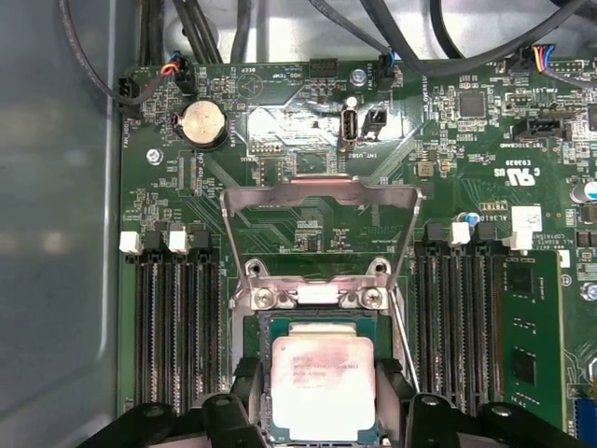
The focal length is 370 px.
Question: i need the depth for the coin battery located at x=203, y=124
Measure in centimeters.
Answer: About 16.5 cm

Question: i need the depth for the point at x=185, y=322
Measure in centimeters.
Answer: About 16.4 cm

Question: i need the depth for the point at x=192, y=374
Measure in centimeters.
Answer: About 16.2 cm

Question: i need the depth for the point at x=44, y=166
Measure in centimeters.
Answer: About 12.5 cm

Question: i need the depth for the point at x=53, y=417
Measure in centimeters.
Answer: About 12.8 cm

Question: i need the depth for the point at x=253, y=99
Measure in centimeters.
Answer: About 17.1 cm

